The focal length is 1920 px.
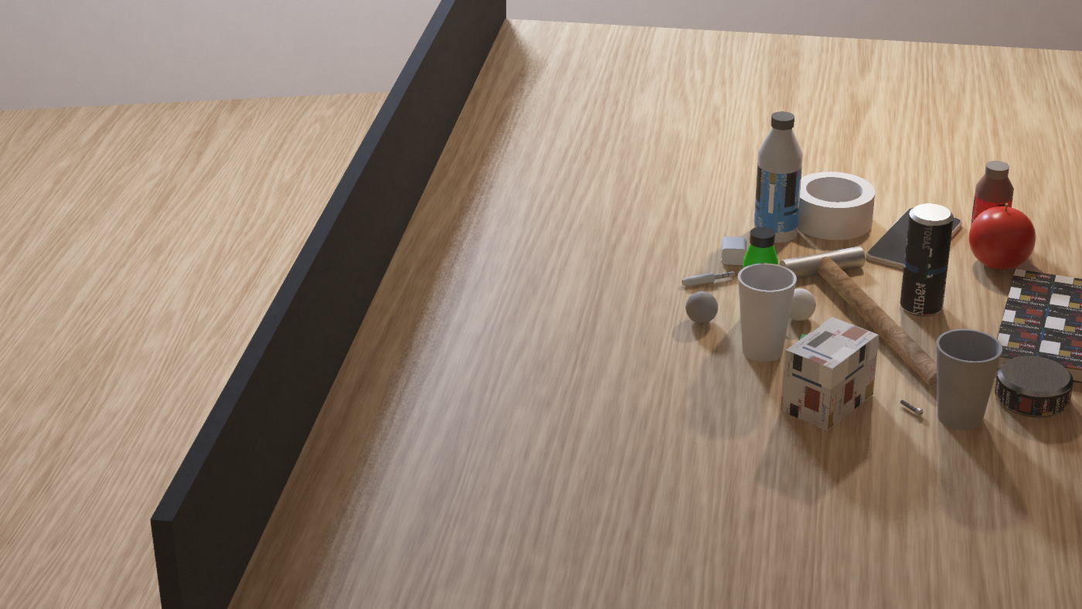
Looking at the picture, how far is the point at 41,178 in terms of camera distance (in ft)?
15.766

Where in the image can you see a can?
[926, 260]

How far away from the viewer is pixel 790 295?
224.1cm

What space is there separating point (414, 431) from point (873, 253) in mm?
704

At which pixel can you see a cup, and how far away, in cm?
[965, 376], 211.1 cm

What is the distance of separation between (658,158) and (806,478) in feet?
2.652

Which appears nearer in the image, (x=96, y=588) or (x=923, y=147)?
(x=923, y=147)

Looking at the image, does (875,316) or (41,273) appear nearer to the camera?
(875,316)

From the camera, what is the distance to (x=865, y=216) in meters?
2.548

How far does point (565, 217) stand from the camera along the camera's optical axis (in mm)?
2607

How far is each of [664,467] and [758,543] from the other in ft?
0.539

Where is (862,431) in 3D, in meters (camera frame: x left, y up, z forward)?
(-0.362, -0.143, 2.153)

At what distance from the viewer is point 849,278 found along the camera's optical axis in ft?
7.900

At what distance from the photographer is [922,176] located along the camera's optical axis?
2713 millimetres

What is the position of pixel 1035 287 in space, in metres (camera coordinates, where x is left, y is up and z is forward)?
(-0.619, 0.022, 2.400)

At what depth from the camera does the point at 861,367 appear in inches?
85.39

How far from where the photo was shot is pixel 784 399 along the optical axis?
7.146 feet

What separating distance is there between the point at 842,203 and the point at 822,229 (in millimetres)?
43

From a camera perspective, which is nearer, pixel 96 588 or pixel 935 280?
pixel 935 280
